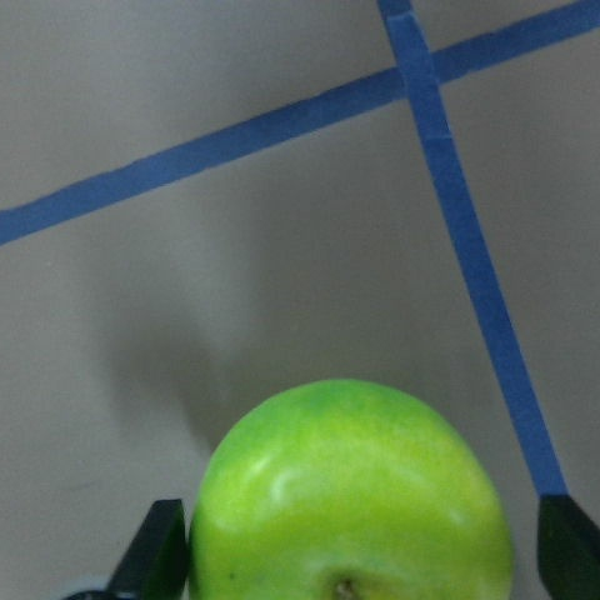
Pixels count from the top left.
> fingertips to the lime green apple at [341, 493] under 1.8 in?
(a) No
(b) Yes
b
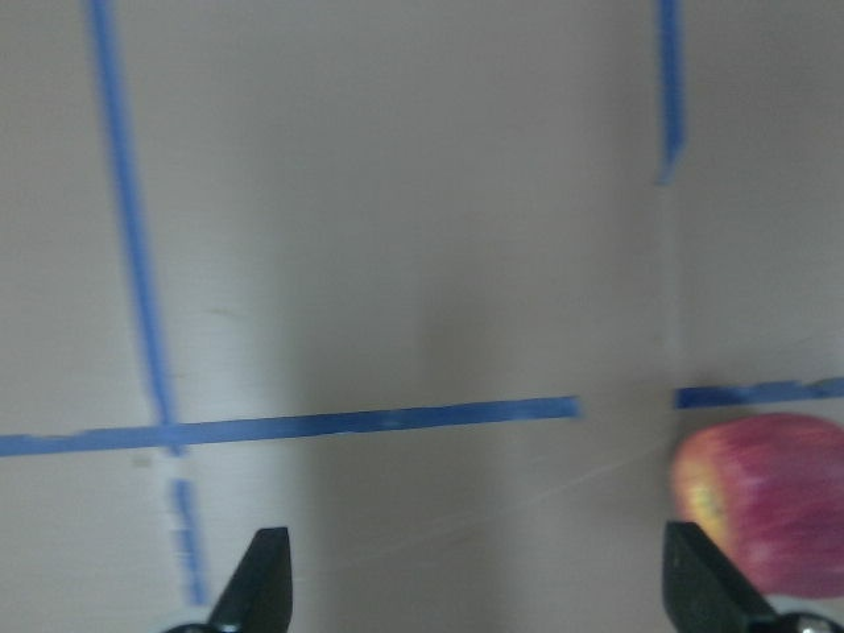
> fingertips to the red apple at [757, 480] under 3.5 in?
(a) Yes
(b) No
b
